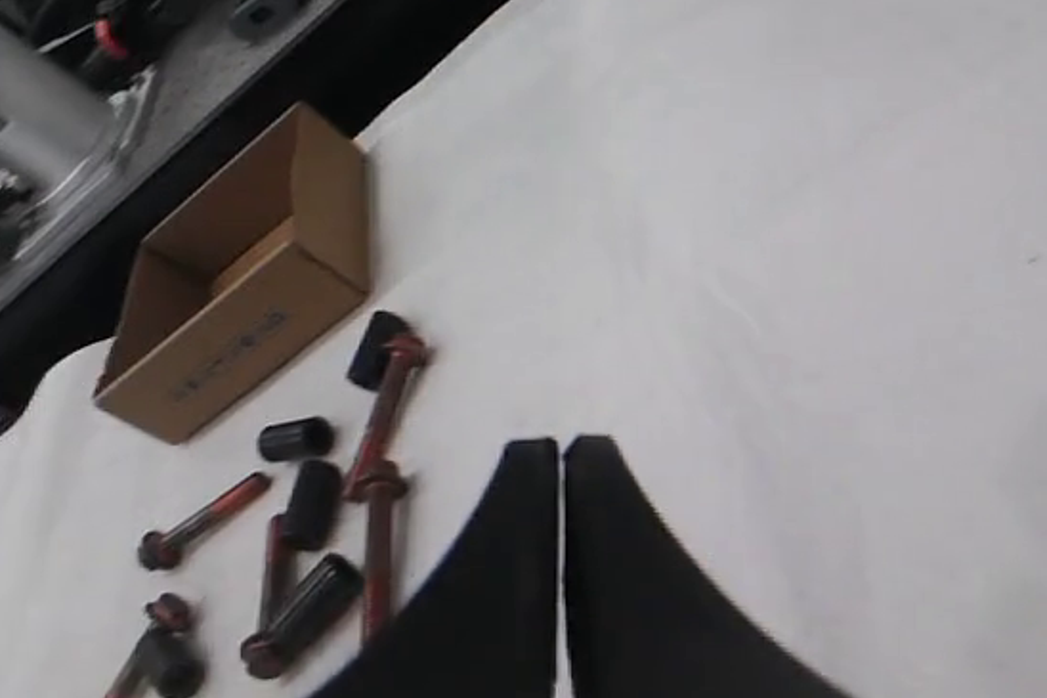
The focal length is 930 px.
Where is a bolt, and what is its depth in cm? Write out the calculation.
Position in the image: (161, 549)
Edge pixels: (139, 562), (266, 491)
Span in pixels = sqrt((266 - 139)^2 + (562 - 491)^2) = 145 px
True span ≈ 6.9 cm
Depth = focal length * true span / span in pixels = 930 * 6.9 / 145 = 44.3 cm
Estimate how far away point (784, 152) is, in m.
0.352
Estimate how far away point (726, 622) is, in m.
0.077
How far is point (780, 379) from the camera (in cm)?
28.9
